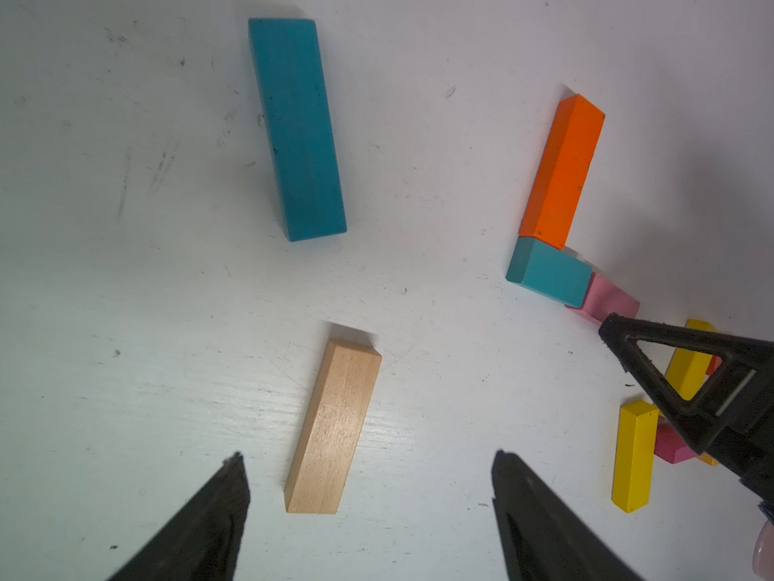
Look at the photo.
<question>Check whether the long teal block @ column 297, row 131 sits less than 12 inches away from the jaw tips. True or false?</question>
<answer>true</answer>
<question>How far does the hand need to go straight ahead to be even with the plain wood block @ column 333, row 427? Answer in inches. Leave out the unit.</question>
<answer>2.4</answer>
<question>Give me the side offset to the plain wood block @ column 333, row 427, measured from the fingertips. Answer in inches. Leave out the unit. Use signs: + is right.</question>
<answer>-0.9</answer>
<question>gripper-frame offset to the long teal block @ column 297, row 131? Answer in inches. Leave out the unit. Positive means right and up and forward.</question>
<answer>(-1.4, 3.2, 3.9)</answer>
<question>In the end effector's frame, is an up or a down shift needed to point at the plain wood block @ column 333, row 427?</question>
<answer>down</answer>
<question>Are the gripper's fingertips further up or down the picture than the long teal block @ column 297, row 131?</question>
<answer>down</answer>
